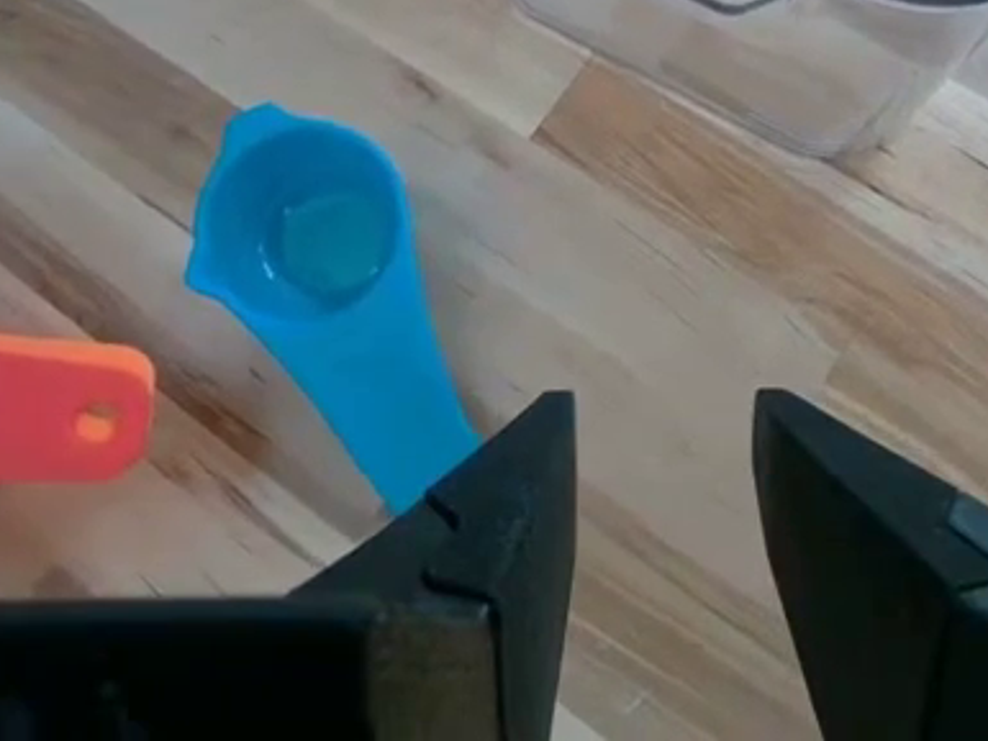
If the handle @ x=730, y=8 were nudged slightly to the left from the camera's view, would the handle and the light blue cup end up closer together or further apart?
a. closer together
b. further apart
a
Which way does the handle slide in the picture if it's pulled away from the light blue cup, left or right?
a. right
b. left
a
